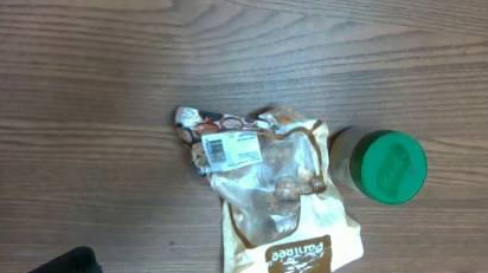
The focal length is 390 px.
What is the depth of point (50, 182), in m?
0.352
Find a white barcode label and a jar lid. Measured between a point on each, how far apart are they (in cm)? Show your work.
White barcode label: at (232, 148), depth ~ 34.6 cm
Jar lid: at (387, 160), depth ~ 34.2 cm
Gap across the image ~ 13.9 cm
Depth gap = 34.6 - 34.2 = 0.4 cm
Total distance = sqrt(gap across the image**2 + depth gap**2) = sqrt(13.9**2 + 0.4**2) = 13.9 cm
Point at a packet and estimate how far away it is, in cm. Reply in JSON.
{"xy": [290, 233], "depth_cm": 37.0}
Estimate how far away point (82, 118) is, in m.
0.353
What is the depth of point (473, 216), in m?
0.467
